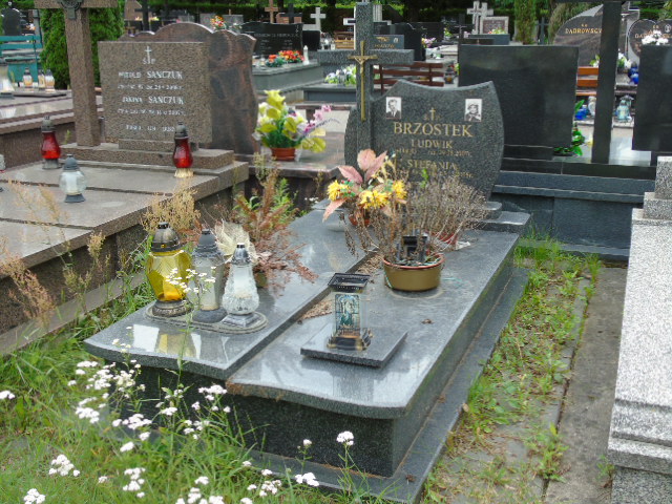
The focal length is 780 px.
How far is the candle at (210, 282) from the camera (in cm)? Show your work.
Endpoints: (208, 228), (208, 323)
Actual size: about 32.6 cm
Size in the image = 323 - 228 = 95 px
Distance = focal length * actual size / size in the image = 780 * 32.6 / 95 = 267.7 cm
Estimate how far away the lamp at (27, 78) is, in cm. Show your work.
Endpoints: (26, 68), (29, 88)
Actual size: about 18.8 cm
Size in the image = sqrt((29 - 26)^2 + (88 - 68)^2) = 20 px
Distance = focal length * actual size / size in the image = 780 * 18.8 / 20 = 733.2 cm
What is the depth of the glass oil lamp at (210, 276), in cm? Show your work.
Endpoints: (208, 228), (208, 324)
Actual size: about 32.8 cm
Size in the image = 324 - 228 = 96 px
Distance = focal length * actual size / size in the image = 780 * 32.8 / 96 = 266.5 cm
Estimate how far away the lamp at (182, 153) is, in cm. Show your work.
Endpoints: (182, 122), (182, 178)
Actual size: about 34.9 cm
Size in the image = 178 - 122 = 56 px
Distance = focal length * actual size / size in the image = 780 * 34.9 / 56 = 486.1 cm
